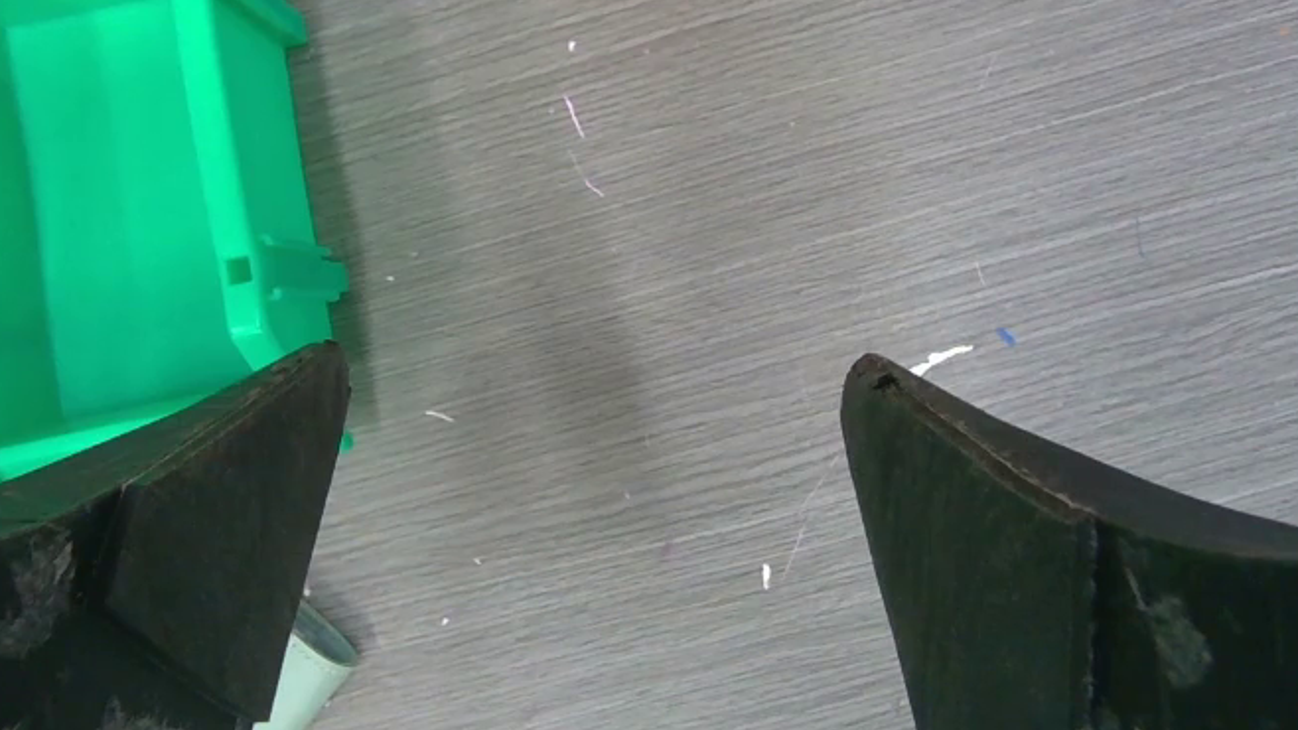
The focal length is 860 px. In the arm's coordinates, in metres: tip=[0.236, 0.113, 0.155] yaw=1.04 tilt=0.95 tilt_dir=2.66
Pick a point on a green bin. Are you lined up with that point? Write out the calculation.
Green bin: at (235, 162)
Where the gripper would land if lowered vertically: (626, 356)
Error right in the image ≈ -0.097 m
Error up in the image ≈ 0.052 m
Image right, in the arm's axes = (cos(yaw), sin(yaw)) = (cos(1.04), sin(1.04)) = (0.506, 0.862)
Image up, in the arm's axes = (-sin(yaw), cos(yaw)) = (-0.862, 0.506)
Move = error right × image right + error up × image up = -0.097 × (0.506, 0.862) + 0.052 × (-0.862, 0.506) = (-0.094, -0.057) m
Target = tip + move = (0.236, 0.113) + (-0.094, -0.057) = (0.142, 0.056) m
Distance to move = √((-0.094)² + (-0.057)²) = 0.110 m
Lined up (within 0.02 m)? 0.110 ≥ 0.02, so no
